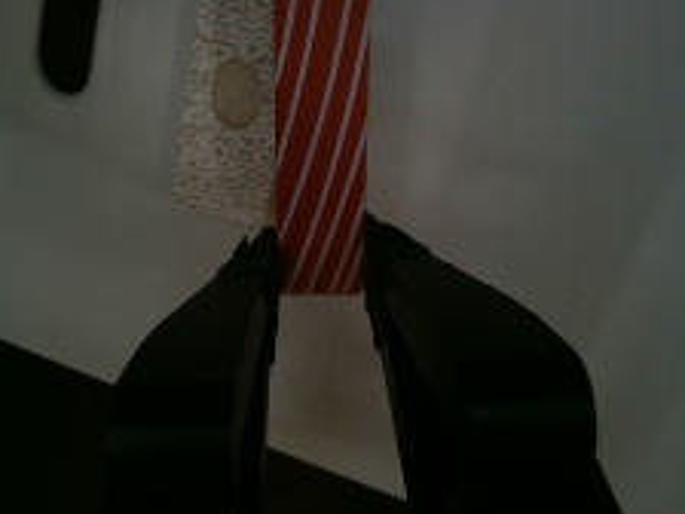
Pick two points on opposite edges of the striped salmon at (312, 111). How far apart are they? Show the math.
Physical size: about 2.4 cm
Opposite edges: (276, 111), (365, 111)
Size in pixels = 365 - 276 = 89 px
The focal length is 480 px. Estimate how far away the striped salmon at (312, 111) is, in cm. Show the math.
Distance from the camera = focal length * physical size / size in pixels = 480 * 2.4 / 89 = 12.9 cm
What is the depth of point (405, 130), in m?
0.195
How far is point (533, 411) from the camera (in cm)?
7.1
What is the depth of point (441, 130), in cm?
19.4
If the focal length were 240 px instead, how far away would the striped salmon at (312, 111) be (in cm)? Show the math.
Distance from the camera = focal length * physical size / size in pixels = 240 * 2.4 / 89 = 6.5 cm
